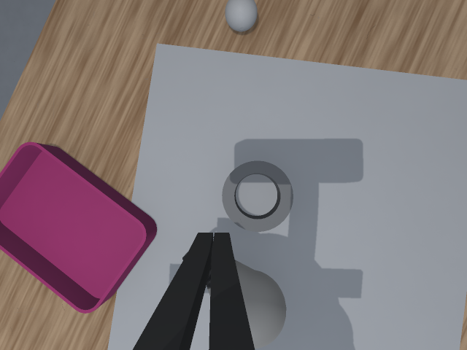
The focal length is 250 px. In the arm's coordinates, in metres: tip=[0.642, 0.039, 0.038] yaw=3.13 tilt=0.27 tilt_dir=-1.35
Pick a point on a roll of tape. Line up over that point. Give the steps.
Roll of tape: at (261, 219)
Spot straight below the gripper: (222, 226)
Offset right in the image ≈ 0.028 m
Offset up in the image ≈ 0.008 m
Image right, in the arm's axes = (cos(yaw), sin(yaw)) = (cos(3.13), sin(3.13)) = (-1.000, 0.012)
Image up, in the arm's axes = (-sin(yaw), cos(yaw)) = (-0.012, -1.000)
Move = offset right · image right + offset up · image up = 0.028 · (-1.000, 0.012) + 0.008 · (-0.012, -1.000) = (-0.028, -0.008) m
New position = tip + move = (0.642, 0.039) + (-0.028, -0.008) = (0.614, 0.031) m
Length of the move = √((-0.028)² + (-0.008)²) = 0.029 m
Lined up already (within 0.02 m)? 0.029 ≥ 0.02, so no
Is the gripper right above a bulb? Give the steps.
Bulb: at (241, 14)
Spot straight below the gripper: (222, 226)
Offset right in the image ≈ 0.012 m
Offset up in the image ≈ 0.153 m
Image right, in the arm's axes = (cos(yaw), sin(yaw)) = (cos(3.13), sin(3.13)) = (-1.000, 0.012)
Image up, in the arm's axes = (-sin(yaw), cos(yaw)) = (-0.012, -1.000)
Move = offset right · image right + offset up · image up = 0.012 · (-1.000, 0.012) + 0.153 · (-0.012, -1.000) = (-0.014, -0.153) m
New position = tip + move = (0.642, 0.039) + (-0.014, -0.153) = (0.628, -0.114) m
Length of the move = √((-0.014)² + (-0.153)²) = 0.154 m
Lined up (within 0.02 m)? 0.154 ≥ 0.02, so no
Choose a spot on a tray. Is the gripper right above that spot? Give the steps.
Tray: at (69, 226)
Spot straight below the gripper: (222, 226)
Offset right in the image ≈ -0.121 m
Offset up in the image ≈ -0.002 m
Image right, in the arm's axes = (cos(yaw), sin(yaw)) = (cos(3.13), sin(3.13)) = (-1.000, 0.012)
Image up, in the arm's axes = (-sin(yaw), cos(yaw)) = (-0.012, -1.000)
Move = offset right · image right + offset up · image up = -0.121 · (-1.000, 0.012) + (-0.002) · (-0.012, -1.000) = (0.121, 0.001) m
New position = tip + move = (0.642, 0.039) + (0.121, 0.001) = (0.763, 0.040) m
Length of the move = √(0.121² + 0.001²) = 0.121 m
Lined up (within 0.02 m)? 0.121 ≥ 0.02, so no
